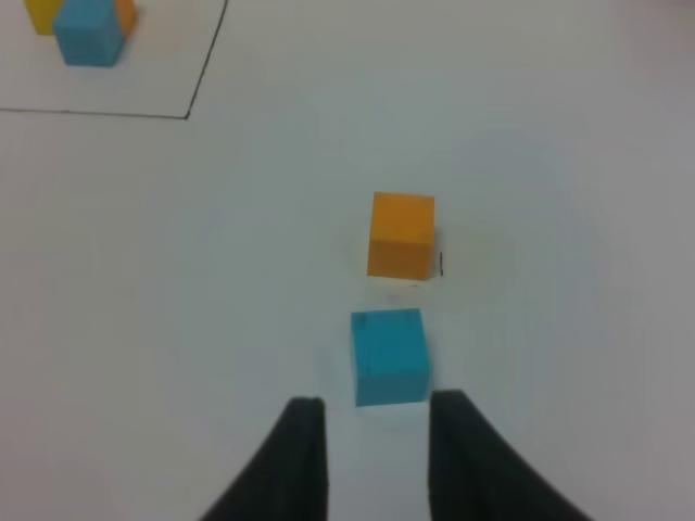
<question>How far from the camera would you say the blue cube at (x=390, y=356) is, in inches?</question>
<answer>14</answer>
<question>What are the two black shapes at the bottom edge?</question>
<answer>They are the fingers of the gripper.</answer>
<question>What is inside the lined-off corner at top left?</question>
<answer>a cluster of coloured blocks</answer>
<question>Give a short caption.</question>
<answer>A robot gripper hovers over a pale surface with colourful blocks on it.</answer>
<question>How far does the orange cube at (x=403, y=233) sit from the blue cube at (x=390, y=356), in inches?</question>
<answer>3</answer>
